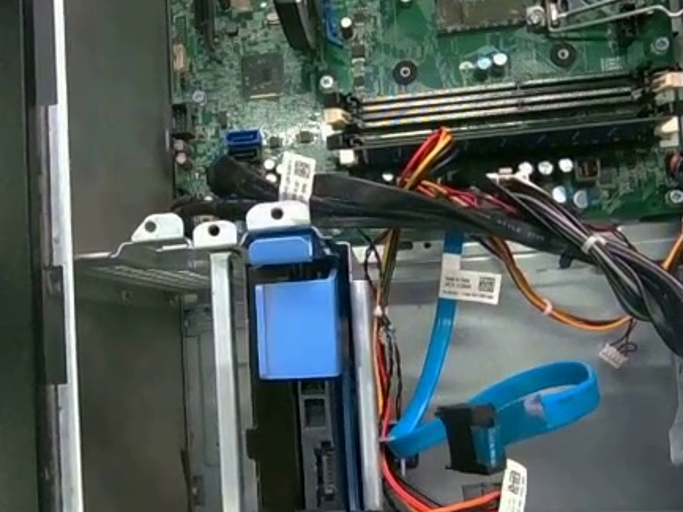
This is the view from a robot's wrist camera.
(1) The disk at 316,437 to the case wall at 2,309, how far?
Solution: About 8.9 centimetres
(2) How far off is the spot at 238,211 from the spot at 376,462?
Solution: About 12.5 centimetres
(3) i need the depth for the case wall at 2,309
Solution: About 15.6 centimetres
(4) Estimate the camera's range to the spot at 238,211.
Solution: About 25.7 centimetres
